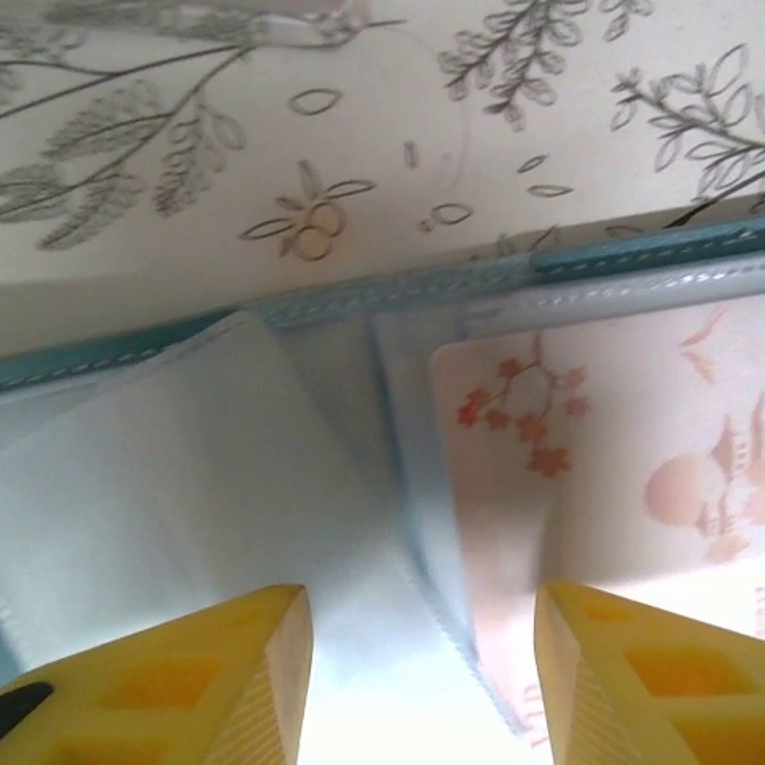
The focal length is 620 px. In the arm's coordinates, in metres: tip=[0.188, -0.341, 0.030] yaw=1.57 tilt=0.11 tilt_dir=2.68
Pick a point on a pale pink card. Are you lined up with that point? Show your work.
Pale pink card: at (646, 447)
Going straight down, the gripper lands at: (419, 564)
Offset right in the picture ~ 0.034 m
Offset up in the picture ~ 0.023 m
Picture right, in the arm's axes = (cos(yaw), sin(yaw)) = (cos(1.57), sin(1.57)) = (0.001, 1.000)
Picture up, in the arm's axes = (-sin(yaw), cos(yaw)) = (-1.000, 0.001)
Move = offset right * picture right + offset up * picture up = 0.034 * (0.001, 1.000) + 0.023 * (-1.000, 0.001) = (-0.023, 0.034) m
New position = tip + move = (0.188, -0.341) + (-0.023, 0.034) = (0.165, -0.307) m
Distance to move = sqrt((-0.023)**2 + 0.034**2) = 0.041 m
Lined up (within 0.02 m)? 0.041 >= 0.02, so no
